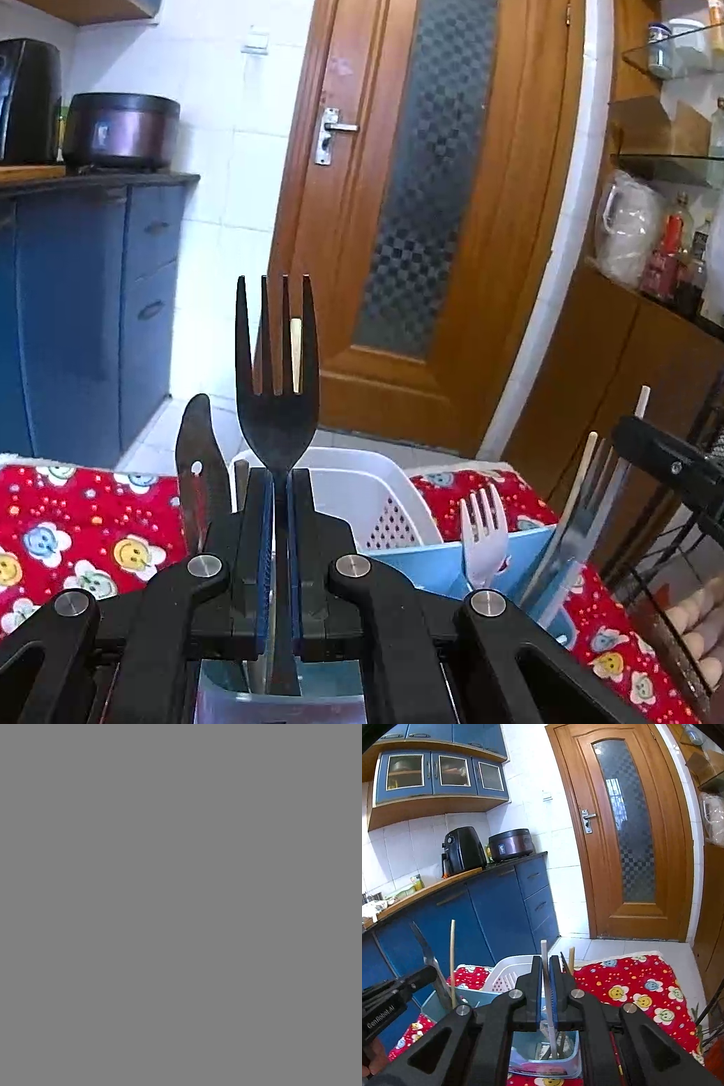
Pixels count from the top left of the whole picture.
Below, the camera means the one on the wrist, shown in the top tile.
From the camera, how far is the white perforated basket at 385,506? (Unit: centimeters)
31.4 cm
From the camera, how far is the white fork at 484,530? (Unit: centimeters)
18.4 cm
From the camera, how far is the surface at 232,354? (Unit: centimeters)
140.3 cm
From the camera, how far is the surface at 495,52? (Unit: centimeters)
104.9 cm
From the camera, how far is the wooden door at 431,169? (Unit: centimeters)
120.0 cm
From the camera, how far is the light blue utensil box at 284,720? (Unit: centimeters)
10.7 cm
